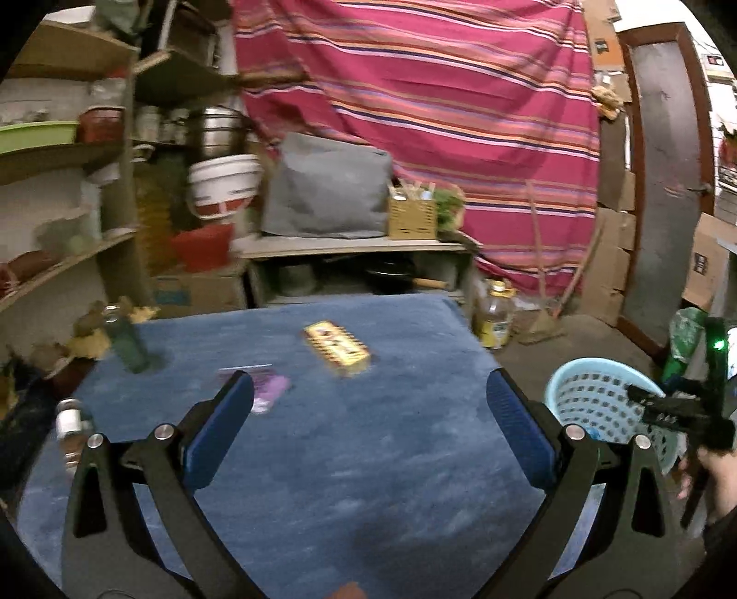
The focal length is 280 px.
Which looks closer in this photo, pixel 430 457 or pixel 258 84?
pixel 430 457

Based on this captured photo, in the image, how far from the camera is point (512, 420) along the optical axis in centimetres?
8.3

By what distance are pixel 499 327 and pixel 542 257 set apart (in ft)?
1.757

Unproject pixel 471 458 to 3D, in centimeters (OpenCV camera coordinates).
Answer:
(10.7, 17.1, 24.7)

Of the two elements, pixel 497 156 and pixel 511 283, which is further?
pixel 511 283

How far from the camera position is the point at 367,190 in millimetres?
882

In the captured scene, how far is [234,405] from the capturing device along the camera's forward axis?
8.8cm

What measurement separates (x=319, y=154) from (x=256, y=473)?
3.005 feet

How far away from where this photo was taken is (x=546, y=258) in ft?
4.412

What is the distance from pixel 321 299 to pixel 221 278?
0.366m

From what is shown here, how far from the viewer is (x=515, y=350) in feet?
4.031

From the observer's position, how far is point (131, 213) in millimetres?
638

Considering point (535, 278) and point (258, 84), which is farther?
point (535, 278)

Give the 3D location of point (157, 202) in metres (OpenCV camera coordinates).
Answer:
(-0.803, -0.346, 0.821)

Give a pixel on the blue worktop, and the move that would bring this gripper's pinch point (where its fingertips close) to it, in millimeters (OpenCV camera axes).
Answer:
(368,460), offset (0, 138, 128)

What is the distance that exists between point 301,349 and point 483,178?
1.178 m

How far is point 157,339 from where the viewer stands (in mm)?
456

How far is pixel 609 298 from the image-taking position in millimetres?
1310
